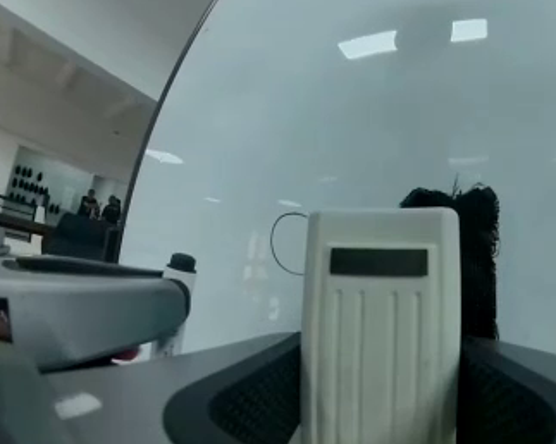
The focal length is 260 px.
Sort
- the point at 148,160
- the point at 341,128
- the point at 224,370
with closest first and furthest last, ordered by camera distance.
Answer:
1. the point at 224,370
2. the point at 341,128
3. the point at 148,160

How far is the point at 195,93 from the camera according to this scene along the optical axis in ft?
1.198

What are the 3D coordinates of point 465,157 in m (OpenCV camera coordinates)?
(0.107, -0.039, 0.121)

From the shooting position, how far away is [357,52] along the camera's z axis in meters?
0.193

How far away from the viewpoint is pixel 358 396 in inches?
2.73

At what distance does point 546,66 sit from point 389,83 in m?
0.114

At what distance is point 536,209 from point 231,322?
0.780ft

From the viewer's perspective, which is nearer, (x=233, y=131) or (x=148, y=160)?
(x=233, y=131)

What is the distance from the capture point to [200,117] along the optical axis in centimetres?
33.4

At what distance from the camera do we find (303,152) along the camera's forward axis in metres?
0.206

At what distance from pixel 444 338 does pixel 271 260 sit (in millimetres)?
153

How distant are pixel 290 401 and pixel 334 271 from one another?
0.149ft

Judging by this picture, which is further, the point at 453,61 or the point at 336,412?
the point at 453,61

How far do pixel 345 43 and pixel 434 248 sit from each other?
0.720ft

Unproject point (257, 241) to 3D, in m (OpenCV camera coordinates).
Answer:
(-0.017, 0.016, 0.220)

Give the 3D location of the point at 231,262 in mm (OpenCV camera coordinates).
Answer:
(-41, 35, 237)

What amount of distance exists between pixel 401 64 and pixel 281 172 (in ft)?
0.425

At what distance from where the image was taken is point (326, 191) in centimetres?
18.4

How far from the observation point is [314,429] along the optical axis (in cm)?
7.5

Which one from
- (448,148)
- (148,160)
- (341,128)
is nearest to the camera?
(448,148)

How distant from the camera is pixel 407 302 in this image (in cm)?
7.0

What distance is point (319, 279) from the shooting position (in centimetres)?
8.3

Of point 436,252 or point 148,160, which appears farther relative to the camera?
point 148,160
